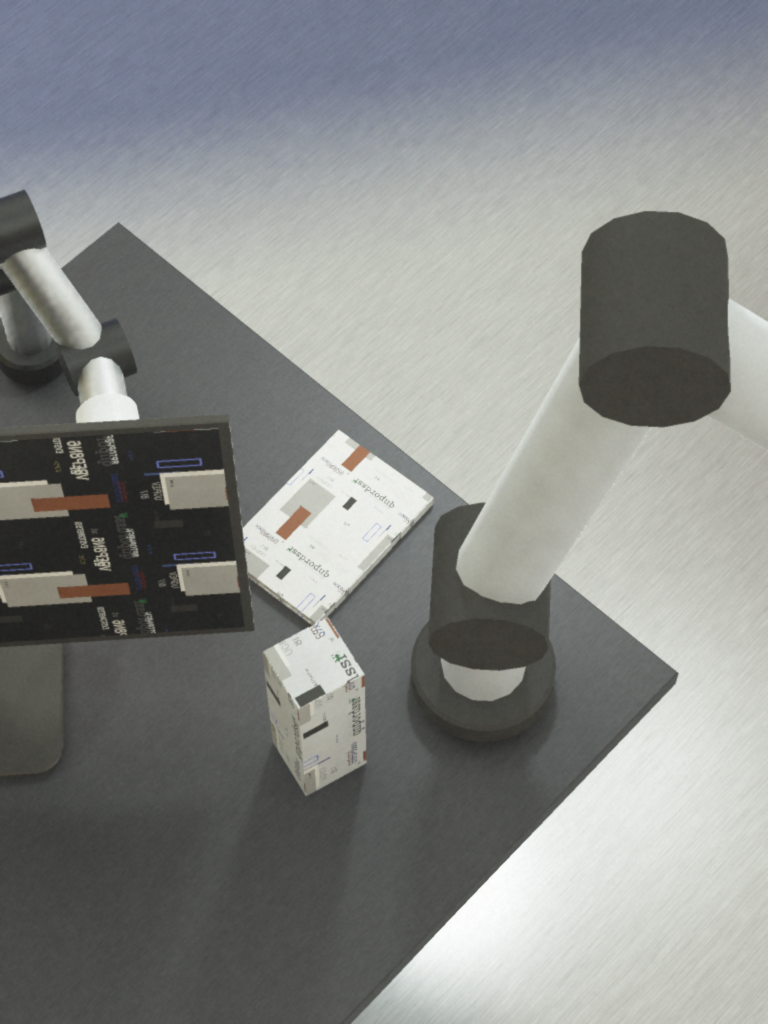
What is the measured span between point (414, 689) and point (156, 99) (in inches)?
69.39

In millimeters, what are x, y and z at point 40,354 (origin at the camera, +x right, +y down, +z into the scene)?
(-367, -168, 2272)

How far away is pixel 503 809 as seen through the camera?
205.8 cm

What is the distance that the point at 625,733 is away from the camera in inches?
83.27

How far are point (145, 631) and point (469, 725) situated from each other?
32.8 centimetres

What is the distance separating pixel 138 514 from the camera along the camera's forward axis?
1799mm

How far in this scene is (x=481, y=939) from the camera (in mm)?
2870

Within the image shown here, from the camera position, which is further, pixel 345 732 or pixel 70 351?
pixel 70 351

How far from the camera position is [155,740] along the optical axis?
2.09m

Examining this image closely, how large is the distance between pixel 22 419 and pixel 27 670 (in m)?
0.30

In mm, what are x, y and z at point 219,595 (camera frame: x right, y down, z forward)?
(-150, 76, 1941)

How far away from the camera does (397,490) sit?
87.20 inches

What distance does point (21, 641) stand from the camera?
2.00m

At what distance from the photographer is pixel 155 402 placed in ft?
7.49

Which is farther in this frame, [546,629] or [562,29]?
[562,29]

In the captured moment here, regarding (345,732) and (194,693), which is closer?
(345,732)

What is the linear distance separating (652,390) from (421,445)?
5.629 ft

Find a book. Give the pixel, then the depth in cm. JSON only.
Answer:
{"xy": [330, 527], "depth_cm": 219.4}
